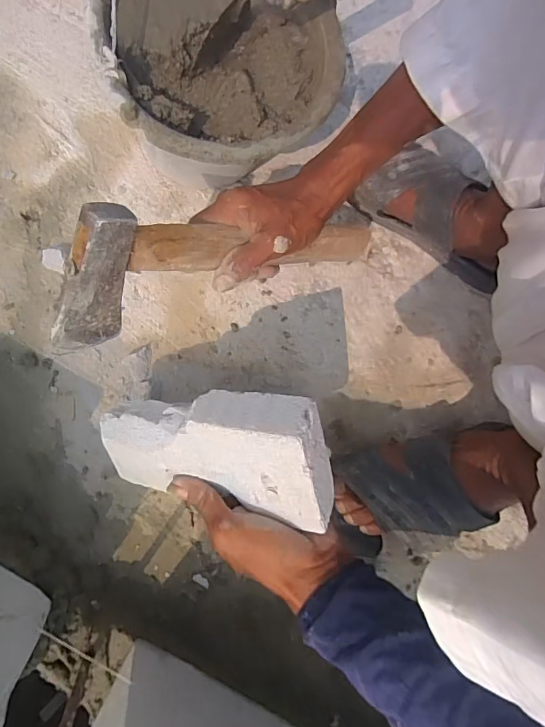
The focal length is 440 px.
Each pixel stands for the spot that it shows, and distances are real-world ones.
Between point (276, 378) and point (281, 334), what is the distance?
2.05 inches

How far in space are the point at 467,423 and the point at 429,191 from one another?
0.894 feet

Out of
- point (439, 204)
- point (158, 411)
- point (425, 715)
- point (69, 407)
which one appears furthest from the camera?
point (439, 204)

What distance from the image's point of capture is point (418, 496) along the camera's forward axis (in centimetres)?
51.8

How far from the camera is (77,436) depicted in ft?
1.56

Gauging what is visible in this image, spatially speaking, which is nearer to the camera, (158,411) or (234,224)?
(234,224)

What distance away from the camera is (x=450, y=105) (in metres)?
0.27

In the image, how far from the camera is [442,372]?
0.59 meters

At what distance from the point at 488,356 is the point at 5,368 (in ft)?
1.88

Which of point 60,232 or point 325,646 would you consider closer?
point 325,646

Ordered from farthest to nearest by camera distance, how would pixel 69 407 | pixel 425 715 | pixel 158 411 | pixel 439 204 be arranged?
1. pixel 439 204
2. pixel 69 407
3. pixel 158 411
4. pixel 425 715

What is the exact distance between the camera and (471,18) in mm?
222

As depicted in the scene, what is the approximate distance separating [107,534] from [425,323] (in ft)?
1.46

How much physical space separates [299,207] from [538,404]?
0.642ft

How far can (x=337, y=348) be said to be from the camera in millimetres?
555

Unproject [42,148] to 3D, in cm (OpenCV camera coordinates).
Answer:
(-29.2, -27.7, 47.2)

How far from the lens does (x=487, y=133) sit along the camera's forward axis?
0.30 m

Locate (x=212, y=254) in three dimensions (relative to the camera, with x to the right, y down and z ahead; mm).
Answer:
(-50, -90, 334)

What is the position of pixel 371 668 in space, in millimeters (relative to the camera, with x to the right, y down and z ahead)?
(52, 182, 337)

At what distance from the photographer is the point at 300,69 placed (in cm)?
40.5

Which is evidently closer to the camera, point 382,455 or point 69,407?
point 69,407

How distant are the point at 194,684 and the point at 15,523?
0.733 ft

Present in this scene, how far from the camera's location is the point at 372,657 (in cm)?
33.8
